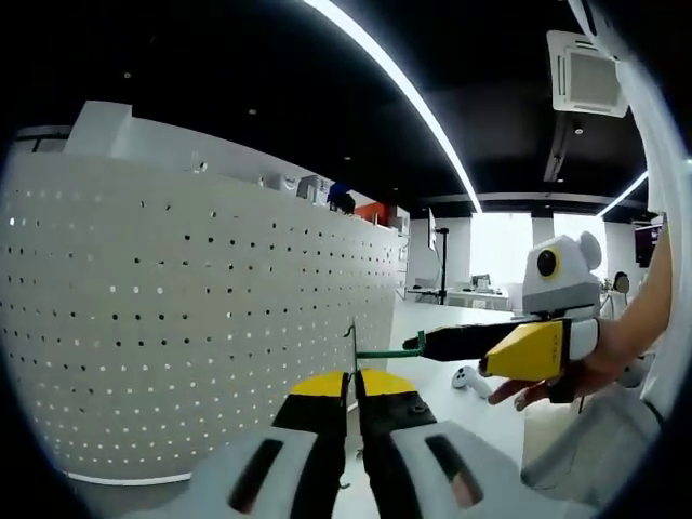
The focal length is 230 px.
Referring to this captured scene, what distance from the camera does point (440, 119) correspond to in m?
2.30

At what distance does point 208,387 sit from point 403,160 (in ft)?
12.54

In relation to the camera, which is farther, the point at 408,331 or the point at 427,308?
the point at 427,308

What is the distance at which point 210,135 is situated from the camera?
6.879 ft

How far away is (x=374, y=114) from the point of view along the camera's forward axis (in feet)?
7.60

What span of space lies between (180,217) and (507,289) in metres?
5.72

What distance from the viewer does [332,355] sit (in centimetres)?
35.2

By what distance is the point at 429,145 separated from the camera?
2.89m

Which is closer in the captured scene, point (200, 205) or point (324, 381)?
point (324, 381)

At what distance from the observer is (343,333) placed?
371 mm

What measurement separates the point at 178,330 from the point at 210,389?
7.9cm

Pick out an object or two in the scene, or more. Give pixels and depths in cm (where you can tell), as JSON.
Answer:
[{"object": "white perforated wall", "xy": [185, 323], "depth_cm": 17.9}, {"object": "thin green plate", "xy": [374, 355]}]

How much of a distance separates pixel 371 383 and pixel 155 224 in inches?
8.50

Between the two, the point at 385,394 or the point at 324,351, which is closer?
the point at 385,394

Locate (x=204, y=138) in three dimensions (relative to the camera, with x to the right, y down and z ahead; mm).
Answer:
(-1734, -1510, 2040)

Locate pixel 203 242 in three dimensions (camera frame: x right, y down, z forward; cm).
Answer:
(-14.4, -2.2, 19.4)

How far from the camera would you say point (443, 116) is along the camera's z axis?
2.23 metres

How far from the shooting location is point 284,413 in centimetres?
6.5
